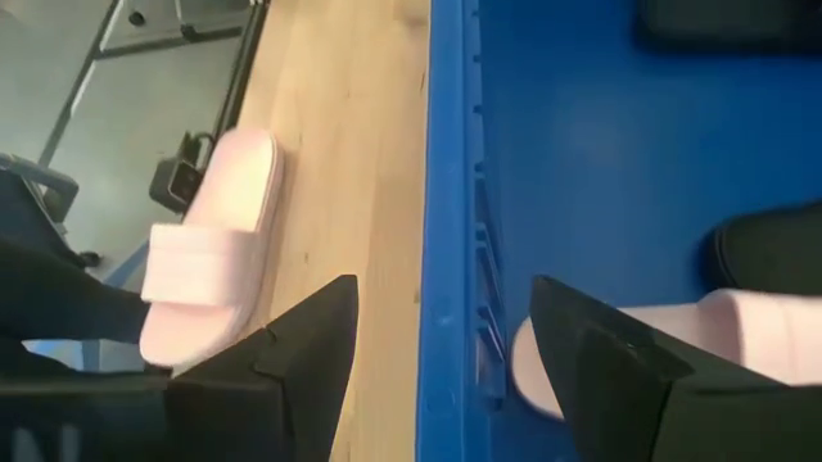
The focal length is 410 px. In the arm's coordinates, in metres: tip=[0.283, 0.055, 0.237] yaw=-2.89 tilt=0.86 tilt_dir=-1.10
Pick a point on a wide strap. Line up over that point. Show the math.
Wide strap: at (201, 257)
Going straight down, the gripper lands at: (468, 335)
Gap right in the image ≈ -0.257 m
Gap up in the image ≈ 0.117 m
Image right, in the arm's axes = (cos(yaw), sin(yaw)) = (cos(-2.89), sin(-2.89)) = (-0.969, -0.249)
Image up, in the arm's axes = (-sin(yaw), cos(yaw)) = (0.249, -0.969)
Move = gap right · image right + gap up · image up = -0.257 · (-0.969, -0.249) + 0.117 · (0.249, -0.969) = (0.278, -0.049) m
New position = tip + move = (0.283, 0.055) + (0.278, -0.049) = (0.561, 0.006) m
Length of the move = √(0.278² + (-0.049)²) = 0.282 m
Lined up before moving (within 0.02 m)? 0.282 ≥ 0.02, so no
